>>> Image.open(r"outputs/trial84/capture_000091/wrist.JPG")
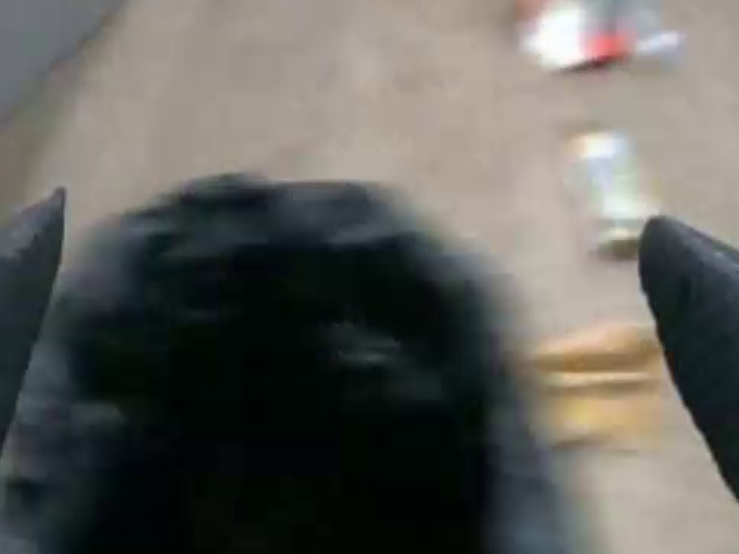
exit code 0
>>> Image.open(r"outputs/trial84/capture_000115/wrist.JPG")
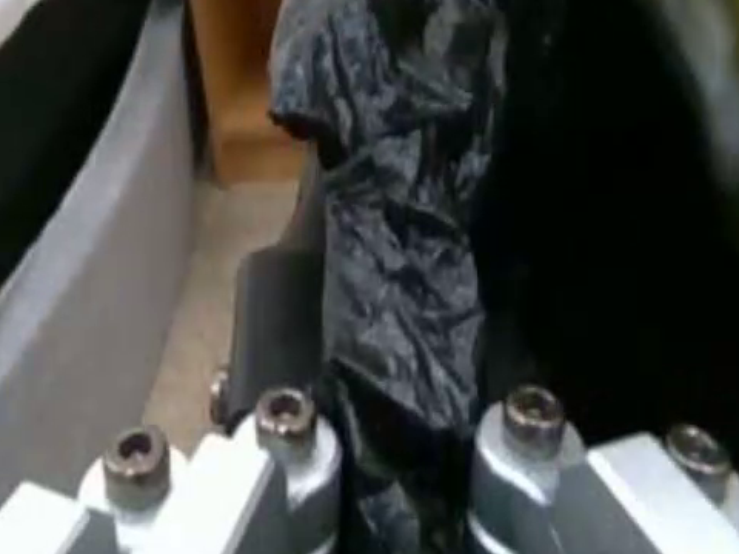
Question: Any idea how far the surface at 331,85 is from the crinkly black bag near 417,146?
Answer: 15 mm or so.

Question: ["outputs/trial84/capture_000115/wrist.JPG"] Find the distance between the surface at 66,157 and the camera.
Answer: The surface at 66,157 sits about 677 mm away.

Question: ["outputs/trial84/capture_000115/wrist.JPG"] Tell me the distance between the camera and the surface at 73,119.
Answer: Roughly 692 mm from the viewpoint.

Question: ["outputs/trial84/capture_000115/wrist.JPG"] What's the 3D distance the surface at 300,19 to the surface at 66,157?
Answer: 618 mm

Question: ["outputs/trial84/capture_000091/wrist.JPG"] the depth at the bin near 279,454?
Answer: The bin near 279,454 sits about 464 mm away.

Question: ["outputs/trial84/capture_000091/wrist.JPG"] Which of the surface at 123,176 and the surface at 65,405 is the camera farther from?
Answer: Looks like the surface at 123,176.

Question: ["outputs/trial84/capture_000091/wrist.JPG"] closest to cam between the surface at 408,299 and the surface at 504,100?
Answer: It looks like the surface at 408,299 is nearer.

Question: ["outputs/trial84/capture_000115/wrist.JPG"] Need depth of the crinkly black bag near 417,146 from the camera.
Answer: 116 mm from the camera.

